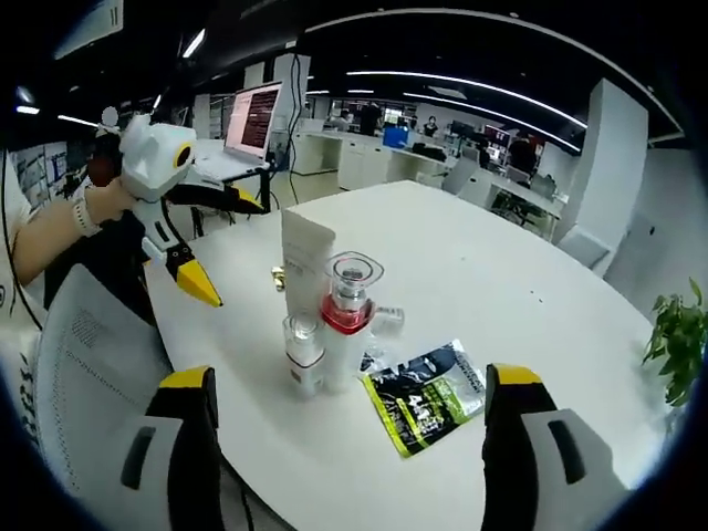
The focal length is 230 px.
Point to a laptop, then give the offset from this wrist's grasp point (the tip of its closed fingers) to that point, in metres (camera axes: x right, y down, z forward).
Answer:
[252, 120], offset (-0.299, -0.484, 0.419)

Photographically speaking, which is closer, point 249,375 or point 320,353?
point 320,353

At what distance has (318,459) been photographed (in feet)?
0.57

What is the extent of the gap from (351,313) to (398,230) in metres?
0.48

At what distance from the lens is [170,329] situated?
26.8 cm

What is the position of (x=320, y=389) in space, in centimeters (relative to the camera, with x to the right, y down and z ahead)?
(-3.5, 14.1, 23.8)

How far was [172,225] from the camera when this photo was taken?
178 millimetres

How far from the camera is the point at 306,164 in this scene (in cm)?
341.2

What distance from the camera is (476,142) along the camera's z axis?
149.38 inches

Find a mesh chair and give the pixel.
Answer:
(94, 365)

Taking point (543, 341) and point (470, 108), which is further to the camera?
point (470, 108)

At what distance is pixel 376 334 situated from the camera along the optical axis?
0.32 meters

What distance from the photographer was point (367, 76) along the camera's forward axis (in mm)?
4139

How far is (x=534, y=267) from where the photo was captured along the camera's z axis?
0.55 meters

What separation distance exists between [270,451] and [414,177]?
3.06 metres

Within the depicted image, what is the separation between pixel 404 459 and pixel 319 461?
88 mm

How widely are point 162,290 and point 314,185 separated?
9.939 feet

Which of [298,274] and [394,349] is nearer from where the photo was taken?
[298,274]

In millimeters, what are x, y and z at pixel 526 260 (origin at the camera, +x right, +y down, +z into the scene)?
(544, -16, 578)
